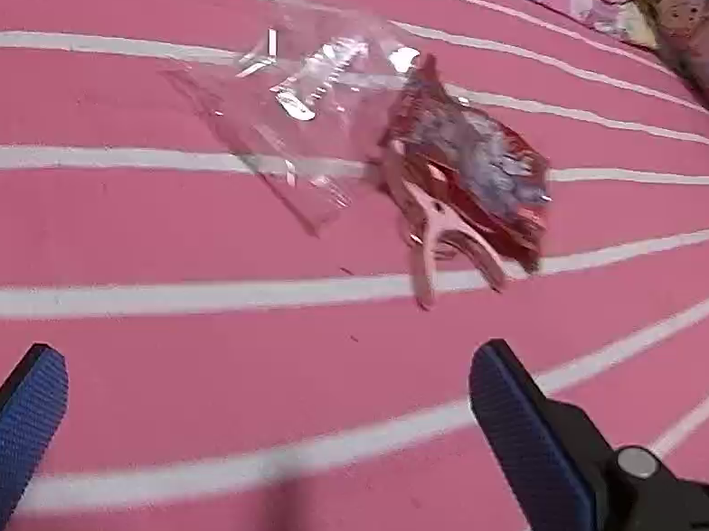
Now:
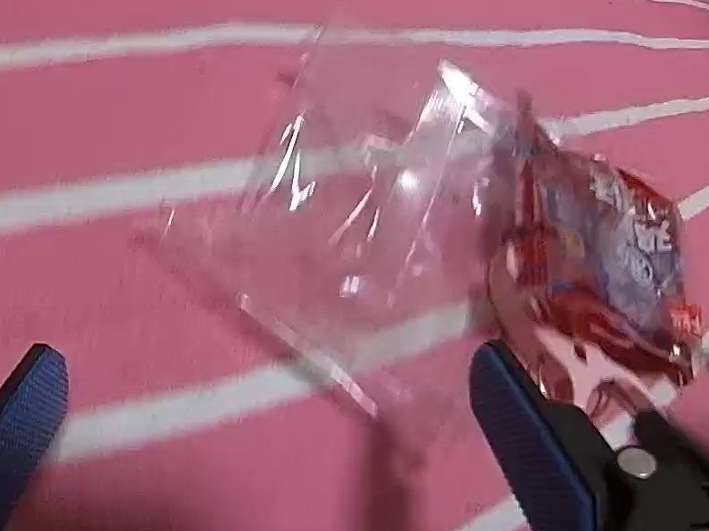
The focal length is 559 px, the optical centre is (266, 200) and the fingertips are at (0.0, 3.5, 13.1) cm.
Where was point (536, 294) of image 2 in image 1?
[411, 165]
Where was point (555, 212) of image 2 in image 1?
[440, 131]
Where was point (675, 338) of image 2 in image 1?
[523, 226]
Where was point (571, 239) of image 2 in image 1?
[443, 142]
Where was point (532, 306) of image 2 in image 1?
[407, 171]
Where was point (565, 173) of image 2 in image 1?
[453, 111]
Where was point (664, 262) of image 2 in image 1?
[522, 182]
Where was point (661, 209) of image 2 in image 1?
[531, 156]
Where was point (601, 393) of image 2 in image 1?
[452, 241]
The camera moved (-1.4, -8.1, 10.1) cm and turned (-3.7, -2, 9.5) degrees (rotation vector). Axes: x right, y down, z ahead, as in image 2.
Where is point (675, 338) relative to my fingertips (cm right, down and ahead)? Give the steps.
In image 1: (523, 226)
Lens distortion: too large to triangulate
Depth by eye ≈ 17.2 cm
Right of the camera ≈ 16.2 cm
Down from the camera ≈ 5.5 cm
From the fingertips = (right, down, depth) − fingertips = (16.2, 5.5, 17.2) − (0.0, 3.5, 13.1) = (16.2, 2.0, 4.1) cm
Is that point where the fingertips would close? no
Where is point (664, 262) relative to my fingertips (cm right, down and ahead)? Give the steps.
In image 1: (522, 182)
Lens distortion: too large to triangulate
Depth by eye ≈ 18.9 cm
Right of the camera ≈ 16.6 cm
Down from the camera ≈ 2.6 cm
From the fingertips = (right, down, depth) − fingertips = (16.6, 2.6, 18.9) − (0.0, 3.5, 13.1) = (16.6, -0.9, 5.8) cm
Is that point where the fingertips would close? no
